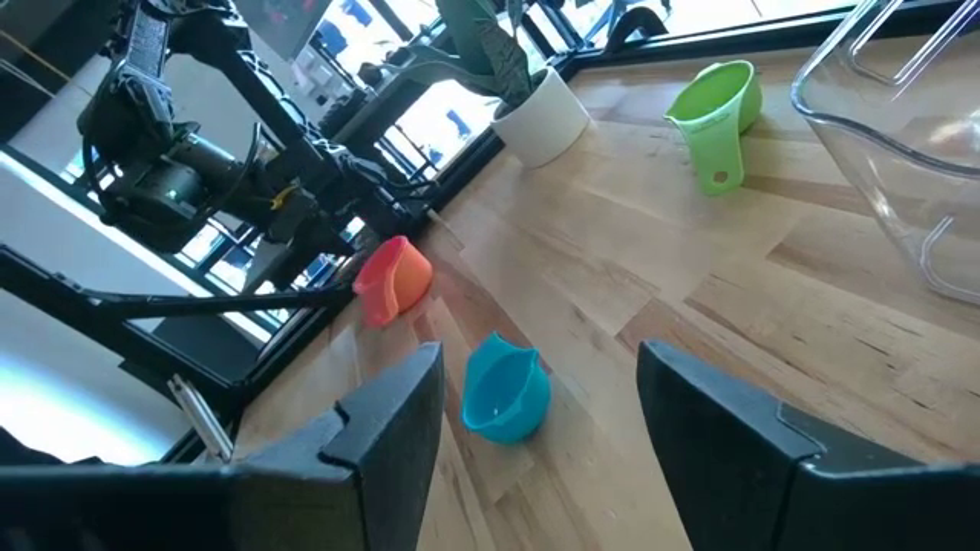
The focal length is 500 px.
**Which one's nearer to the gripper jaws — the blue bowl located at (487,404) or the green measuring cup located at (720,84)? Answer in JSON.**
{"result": "blue bowl"}

